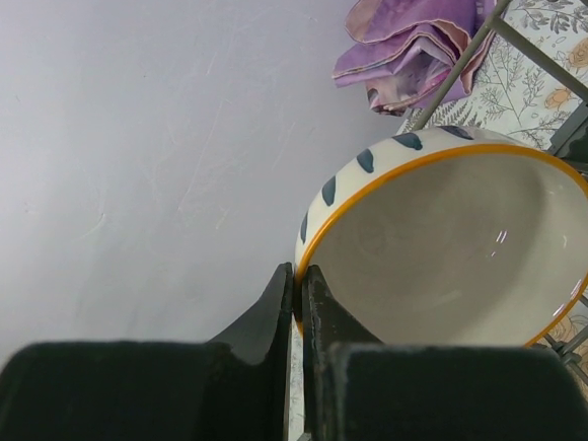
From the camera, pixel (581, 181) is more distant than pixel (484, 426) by ten centimetres.
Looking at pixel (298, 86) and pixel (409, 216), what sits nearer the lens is pixel (409, 216).
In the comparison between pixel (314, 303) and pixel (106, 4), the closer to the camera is pixel (314, 303).
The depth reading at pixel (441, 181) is sixteen centimetres.
